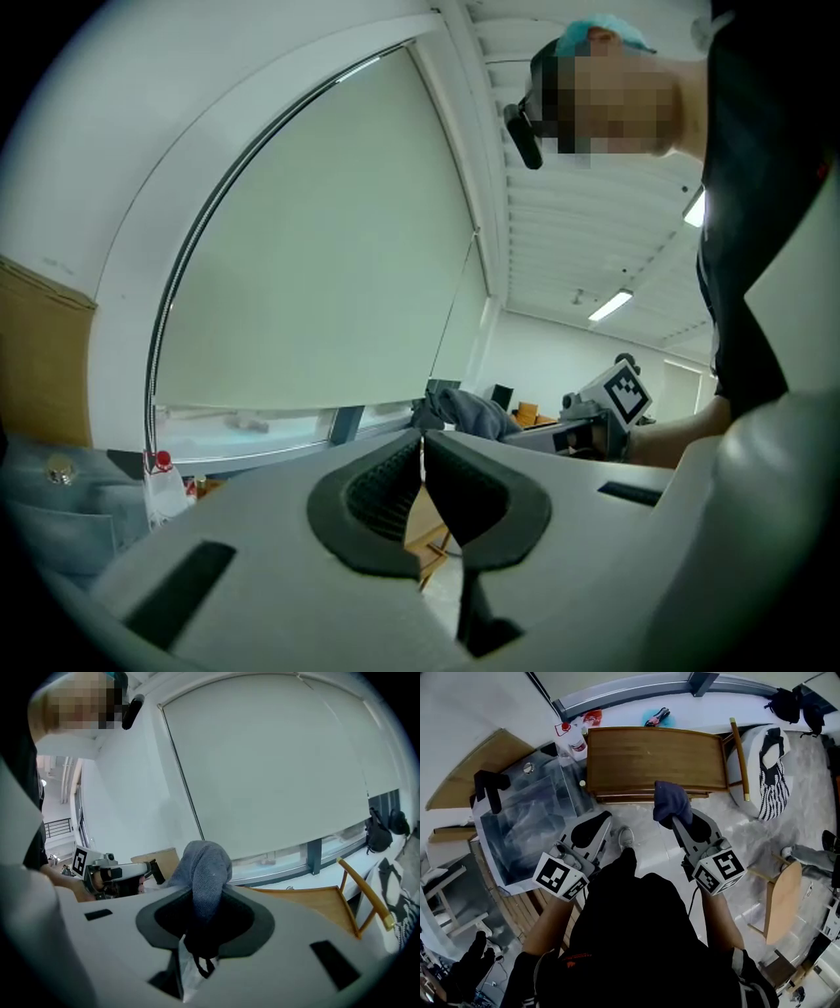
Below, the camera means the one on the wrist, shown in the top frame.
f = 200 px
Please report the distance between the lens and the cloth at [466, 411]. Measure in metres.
0.197 metres.

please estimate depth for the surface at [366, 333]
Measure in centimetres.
92.5 centimetres.

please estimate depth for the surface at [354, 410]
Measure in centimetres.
102.5 centimetres.

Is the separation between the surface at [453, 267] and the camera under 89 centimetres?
No.

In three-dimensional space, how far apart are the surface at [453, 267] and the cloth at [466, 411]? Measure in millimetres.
1711 millimetres.

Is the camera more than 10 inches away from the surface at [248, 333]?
Yes.

